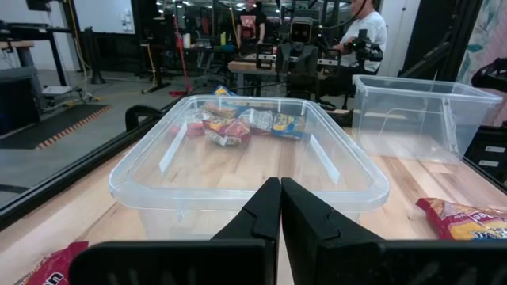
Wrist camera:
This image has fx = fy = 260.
Input: How far to the side of the end effector does the red packet seen at (53,261) lie, in centimetres? Return JSON. Count left as positive.
Output: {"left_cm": 22.4}
Input: How far from the camera would you say the red packet seen at (53,261) is, in centimetres? Return JSON.
Output: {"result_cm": 26.8}
